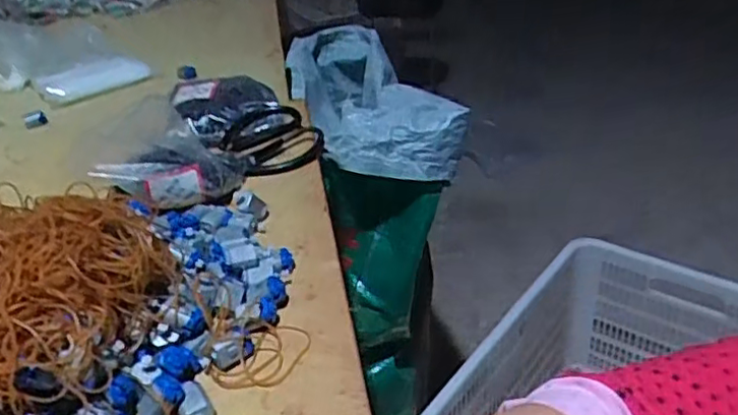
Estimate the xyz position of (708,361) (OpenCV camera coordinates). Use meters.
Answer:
(0.162, 0.074, 0.311)

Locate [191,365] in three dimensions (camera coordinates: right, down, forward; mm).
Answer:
(-116, 103, 423)

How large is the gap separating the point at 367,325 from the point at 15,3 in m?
1.004

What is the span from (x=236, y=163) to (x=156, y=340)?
0.244 metres

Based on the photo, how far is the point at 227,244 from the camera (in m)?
0.499

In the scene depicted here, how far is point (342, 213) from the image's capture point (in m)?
0.777

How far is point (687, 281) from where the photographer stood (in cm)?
112.5

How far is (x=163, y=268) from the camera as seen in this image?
1.392 ft

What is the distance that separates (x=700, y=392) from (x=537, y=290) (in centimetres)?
82.8

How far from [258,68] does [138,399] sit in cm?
69.0

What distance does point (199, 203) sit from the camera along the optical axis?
1.912 feet

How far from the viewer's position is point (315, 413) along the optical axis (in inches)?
15.56

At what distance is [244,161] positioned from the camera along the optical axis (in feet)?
2.112

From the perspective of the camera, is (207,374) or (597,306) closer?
(207,374)

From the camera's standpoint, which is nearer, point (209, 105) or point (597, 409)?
point (597, 409)

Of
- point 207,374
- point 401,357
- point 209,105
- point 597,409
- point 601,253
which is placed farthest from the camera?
point 601,253

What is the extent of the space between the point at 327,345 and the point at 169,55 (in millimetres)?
929

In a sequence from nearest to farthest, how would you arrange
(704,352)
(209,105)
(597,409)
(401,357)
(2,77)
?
(597,409)
(704,352)
(209,105)
(401,357)
(2,77)

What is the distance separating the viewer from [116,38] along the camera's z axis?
125.4 cm

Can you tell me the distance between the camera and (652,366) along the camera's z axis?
12.05 inches

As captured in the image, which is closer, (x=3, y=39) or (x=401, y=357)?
(x=401, y=357)

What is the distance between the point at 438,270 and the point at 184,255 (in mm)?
1251

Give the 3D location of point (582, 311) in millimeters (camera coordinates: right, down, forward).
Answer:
(407, 198, 1234)
